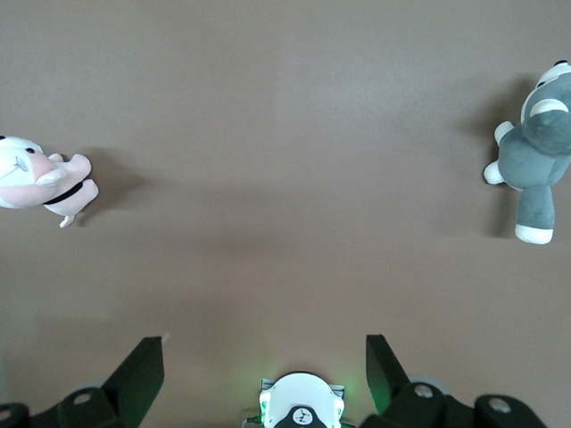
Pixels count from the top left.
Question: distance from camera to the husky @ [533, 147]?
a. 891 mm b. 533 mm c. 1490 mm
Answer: b.

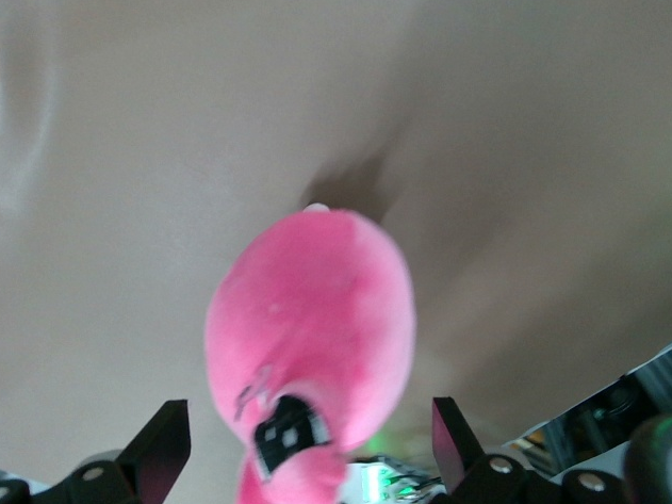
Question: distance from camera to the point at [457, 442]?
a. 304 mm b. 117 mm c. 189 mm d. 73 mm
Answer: b.

